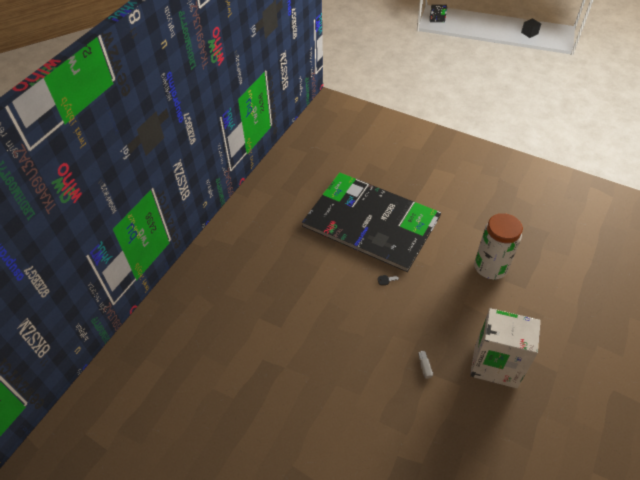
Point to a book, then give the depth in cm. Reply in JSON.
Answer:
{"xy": [372, 221], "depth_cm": 122.8}

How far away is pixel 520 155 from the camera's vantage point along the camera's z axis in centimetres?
135.8

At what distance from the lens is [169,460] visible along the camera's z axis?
3.116 ft

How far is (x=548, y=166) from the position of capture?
4.380 feet

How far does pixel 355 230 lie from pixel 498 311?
14.14 inches

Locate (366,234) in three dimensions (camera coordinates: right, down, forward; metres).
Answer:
(0.094, -0.011, 1.207)

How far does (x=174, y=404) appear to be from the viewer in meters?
1.007

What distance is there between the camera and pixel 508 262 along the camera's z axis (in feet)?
3.637

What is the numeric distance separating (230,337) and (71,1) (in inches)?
95.54

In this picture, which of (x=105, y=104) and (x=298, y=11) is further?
(x=298, y=11)

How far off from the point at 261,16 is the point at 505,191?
0.622m

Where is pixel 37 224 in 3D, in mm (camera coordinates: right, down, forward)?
(-393, -22, 834)

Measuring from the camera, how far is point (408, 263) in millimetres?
1161

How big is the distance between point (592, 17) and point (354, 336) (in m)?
2.612

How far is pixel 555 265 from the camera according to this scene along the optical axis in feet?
3.835

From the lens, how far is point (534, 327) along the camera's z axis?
93.9 cm

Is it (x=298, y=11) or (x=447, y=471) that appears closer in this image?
(x=447, y=471)

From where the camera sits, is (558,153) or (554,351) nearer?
(554,351)
